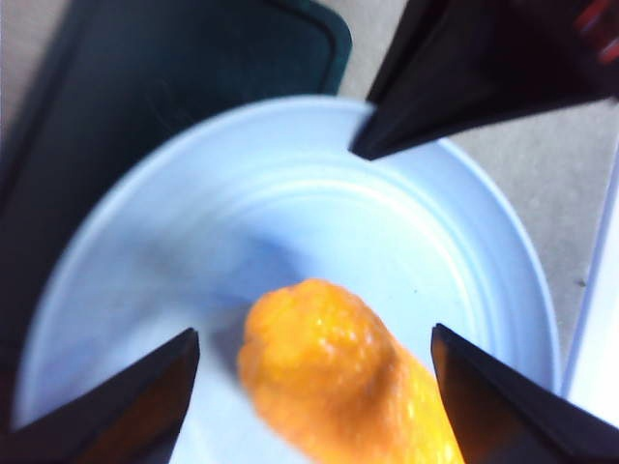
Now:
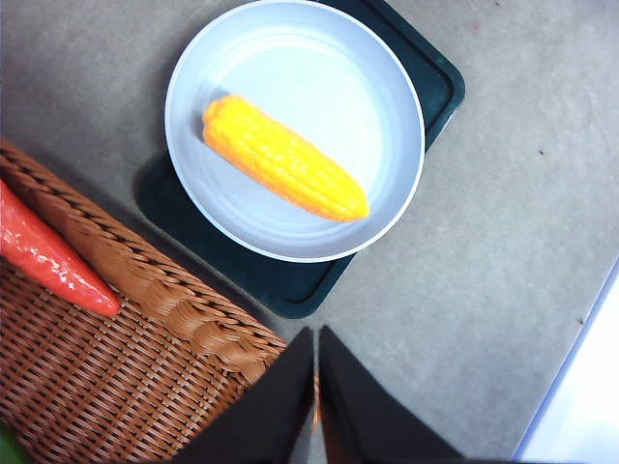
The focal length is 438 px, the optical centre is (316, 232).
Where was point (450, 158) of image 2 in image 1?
hidden
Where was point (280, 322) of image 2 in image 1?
hidden
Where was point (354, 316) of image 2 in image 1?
hidden
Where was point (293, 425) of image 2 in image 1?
on the gripper
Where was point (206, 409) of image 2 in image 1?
out of view
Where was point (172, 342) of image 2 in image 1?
out of view
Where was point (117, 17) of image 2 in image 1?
out of view
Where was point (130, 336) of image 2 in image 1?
out of view
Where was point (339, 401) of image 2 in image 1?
on the gripper
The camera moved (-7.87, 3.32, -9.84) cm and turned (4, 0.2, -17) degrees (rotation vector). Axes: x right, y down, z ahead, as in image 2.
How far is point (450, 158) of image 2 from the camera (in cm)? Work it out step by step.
Same point in image 1: hidden, so can't triangulate
Depth ≈ 39.8 cm
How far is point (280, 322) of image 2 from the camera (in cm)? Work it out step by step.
Same point in image 1: hidden, so can't triangulate
Depth ≈ 34.6 cm
